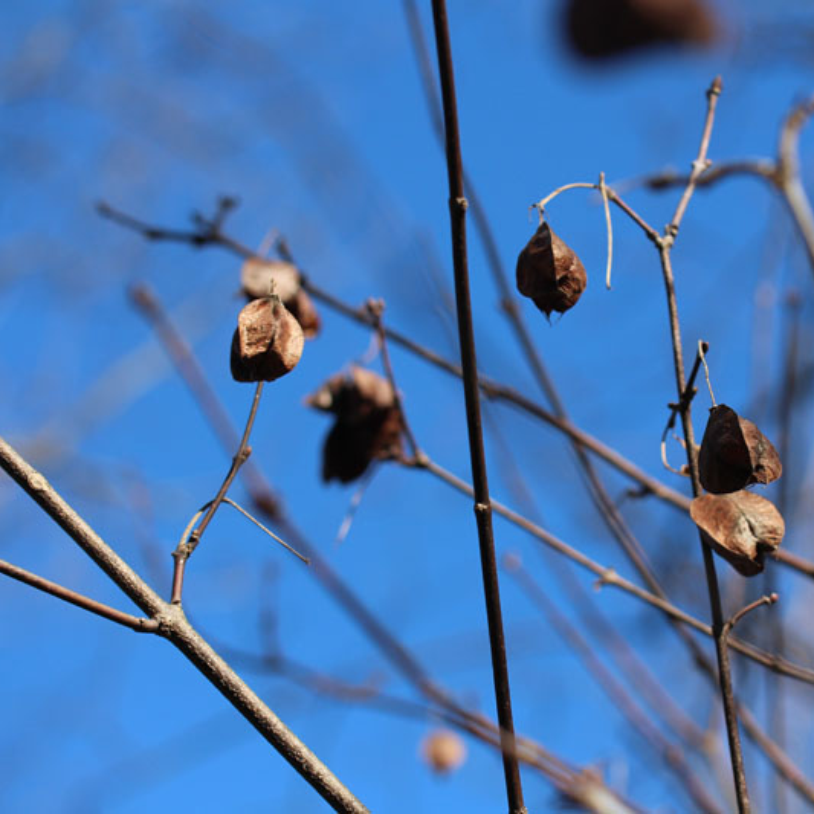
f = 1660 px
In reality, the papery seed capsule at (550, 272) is 10 mm wide.
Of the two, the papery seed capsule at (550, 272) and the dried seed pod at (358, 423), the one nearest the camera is the papery seed capsule.
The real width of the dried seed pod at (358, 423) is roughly 19 mm.
